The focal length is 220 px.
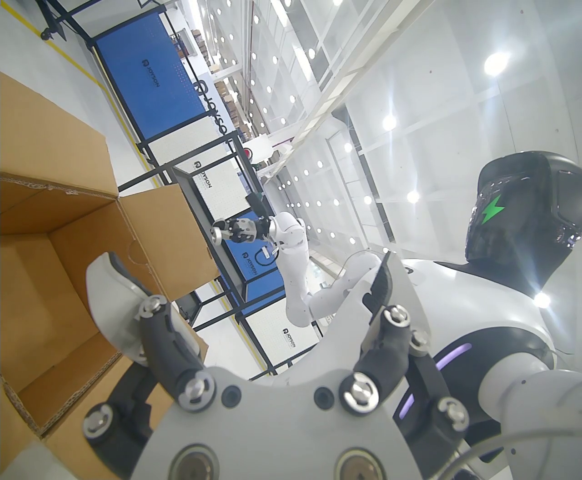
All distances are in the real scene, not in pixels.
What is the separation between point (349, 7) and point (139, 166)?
474.2cm

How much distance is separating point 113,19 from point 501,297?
4209mm

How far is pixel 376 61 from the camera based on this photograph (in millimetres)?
4119

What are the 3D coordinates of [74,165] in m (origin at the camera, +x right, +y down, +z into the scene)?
(-0.306, -0.118, 0.307)

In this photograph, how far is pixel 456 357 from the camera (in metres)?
0.270

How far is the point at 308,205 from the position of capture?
24.521 feet

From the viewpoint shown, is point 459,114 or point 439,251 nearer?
point 459,114

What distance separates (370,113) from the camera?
495.3 cm

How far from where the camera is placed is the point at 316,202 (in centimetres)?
741.1

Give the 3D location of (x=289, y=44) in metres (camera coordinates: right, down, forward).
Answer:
(0.266, -4.740, 4.937)

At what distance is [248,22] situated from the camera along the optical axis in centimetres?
494.7

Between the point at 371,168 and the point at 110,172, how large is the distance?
20.048ft

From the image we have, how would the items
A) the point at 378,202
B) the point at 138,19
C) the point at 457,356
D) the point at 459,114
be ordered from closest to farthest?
the point at 457,356, the point at 138,19, the point at 459,114, the point at 378,202

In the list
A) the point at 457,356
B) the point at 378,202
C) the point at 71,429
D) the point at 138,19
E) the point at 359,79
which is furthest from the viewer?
the point at 378,202

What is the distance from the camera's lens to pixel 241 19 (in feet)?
16.176

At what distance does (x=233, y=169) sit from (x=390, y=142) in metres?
3.817

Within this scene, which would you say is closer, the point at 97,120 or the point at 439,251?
the point at 97,120

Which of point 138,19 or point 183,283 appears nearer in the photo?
point 183,283

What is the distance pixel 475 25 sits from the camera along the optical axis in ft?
9.271

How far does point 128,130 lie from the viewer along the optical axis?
8.626ft

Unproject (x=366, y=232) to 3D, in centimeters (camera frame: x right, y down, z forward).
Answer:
(256.9, -32.9, 628.2)

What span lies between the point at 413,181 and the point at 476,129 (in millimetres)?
1430

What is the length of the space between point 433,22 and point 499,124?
203.6 centimetres
